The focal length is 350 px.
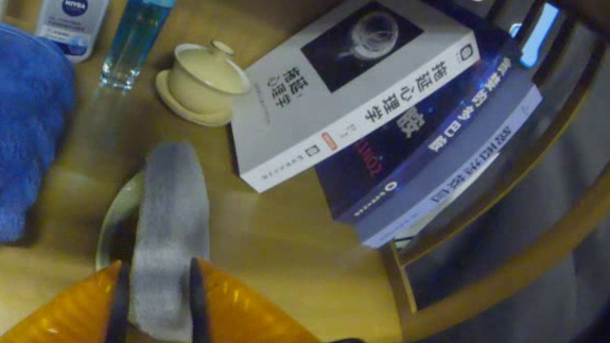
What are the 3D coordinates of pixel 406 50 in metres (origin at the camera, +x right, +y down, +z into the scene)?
(0.095, -0.109, 0.273)

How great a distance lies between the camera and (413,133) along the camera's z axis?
0.315 metres

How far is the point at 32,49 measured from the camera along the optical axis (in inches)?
6.76

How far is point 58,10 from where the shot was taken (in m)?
0.229

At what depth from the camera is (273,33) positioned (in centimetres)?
39.4

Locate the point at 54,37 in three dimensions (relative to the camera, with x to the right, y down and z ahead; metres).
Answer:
(-0.232, -0.151, 0.247)

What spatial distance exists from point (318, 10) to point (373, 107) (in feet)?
0.653

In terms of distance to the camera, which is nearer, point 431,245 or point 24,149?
point 24,149

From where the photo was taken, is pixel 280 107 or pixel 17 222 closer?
pixel 17 222

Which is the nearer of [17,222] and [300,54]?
[17,222]

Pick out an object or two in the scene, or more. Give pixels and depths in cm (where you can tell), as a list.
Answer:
- blue-capped white bottle (74, 4): 23.3 cm
- clear blue bottle (138, 26)
- saucer (194, 117): 31.8 cm
- wooden countertop (294, 240): 30.4 cm

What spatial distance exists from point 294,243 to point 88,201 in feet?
0.577

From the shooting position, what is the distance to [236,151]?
340 millimetres

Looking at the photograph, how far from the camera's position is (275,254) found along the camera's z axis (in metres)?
0.277

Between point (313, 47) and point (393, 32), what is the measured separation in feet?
0.309

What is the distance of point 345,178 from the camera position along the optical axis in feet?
1.211

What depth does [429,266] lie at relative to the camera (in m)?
0.339

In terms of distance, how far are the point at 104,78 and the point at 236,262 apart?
0.241m
